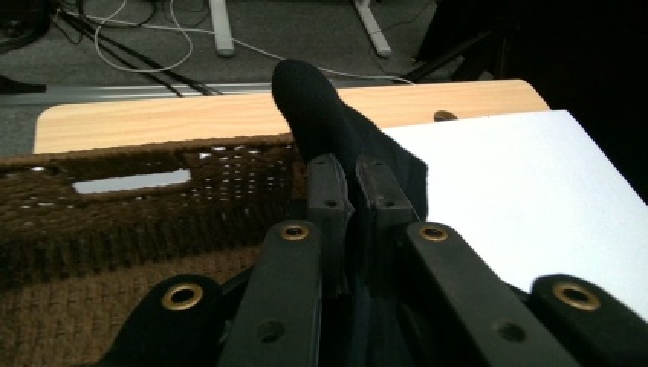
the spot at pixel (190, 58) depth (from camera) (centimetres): 130.9
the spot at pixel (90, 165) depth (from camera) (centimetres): 22.7
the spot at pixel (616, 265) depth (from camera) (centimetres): 44.0
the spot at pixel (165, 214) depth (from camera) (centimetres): 31.1
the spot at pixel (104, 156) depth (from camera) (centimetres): 22.5
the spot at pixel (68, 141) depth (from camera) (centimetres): 37.2
